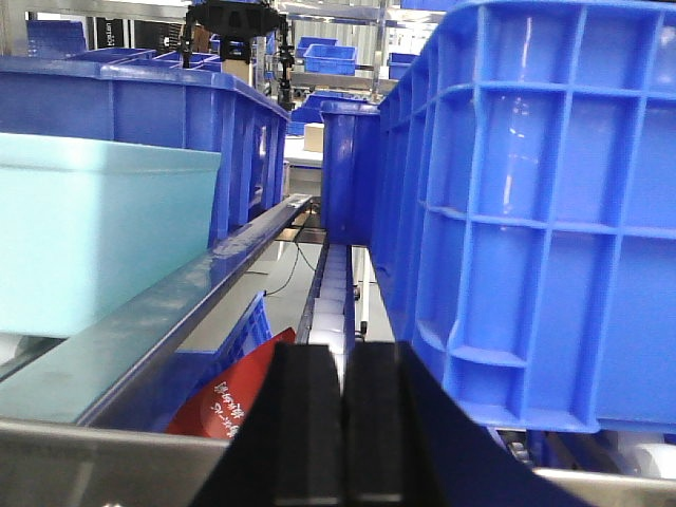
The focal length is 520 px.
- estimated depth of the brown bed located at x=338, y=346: Not in view
